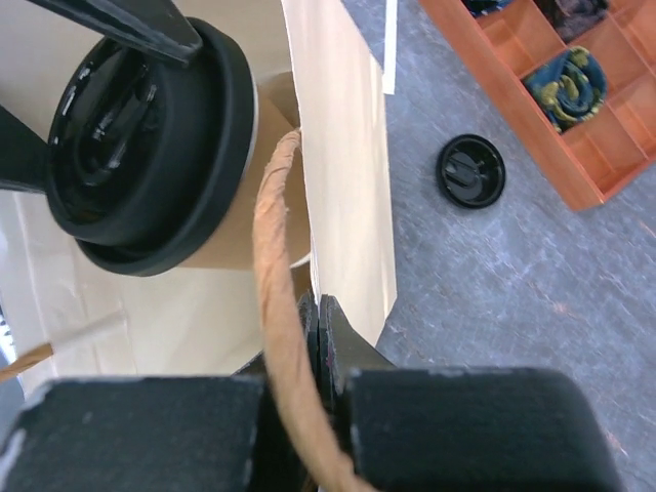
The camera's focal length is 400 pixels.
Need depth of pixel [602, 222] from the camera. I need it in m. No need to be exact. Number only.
0.51
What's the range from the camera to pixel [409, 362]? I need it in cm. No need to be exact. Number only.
44
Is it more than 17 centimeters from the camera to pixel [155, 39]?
no
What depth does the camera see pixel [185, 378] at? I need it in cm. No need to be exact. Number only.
4
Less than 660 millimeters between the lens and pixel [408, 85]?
yes
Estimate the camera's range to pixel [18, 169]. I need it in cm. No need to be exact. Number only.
13
